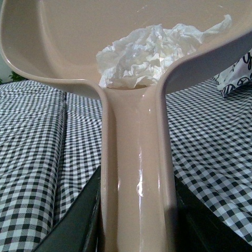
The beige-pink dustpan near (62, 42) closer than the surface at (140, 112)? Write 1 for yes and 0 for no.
0
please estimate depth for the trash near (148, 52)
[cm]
14.4 centimeters
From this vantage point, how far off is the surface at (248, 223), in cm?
35.2 centimeters
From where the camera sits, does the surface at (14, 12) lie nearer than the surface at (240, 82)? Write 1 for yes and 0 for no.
1
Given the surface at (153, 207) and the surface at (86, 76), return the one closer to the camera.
the surface at (153, 207)
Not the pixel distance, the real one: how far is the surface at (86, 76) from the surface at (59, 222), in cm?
14.1 centimeters
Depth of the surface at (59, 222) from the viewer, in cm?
6.3 centimeters
